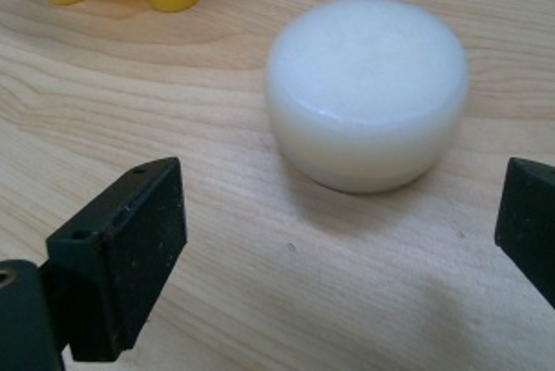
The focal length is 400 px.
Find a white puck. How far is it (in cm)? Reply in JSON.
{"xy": [369, 86], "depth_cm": 11.6}
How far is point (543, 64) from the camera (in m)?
0.165
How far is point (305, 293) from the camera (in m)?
0.122
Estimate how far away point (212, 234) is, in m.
0.134
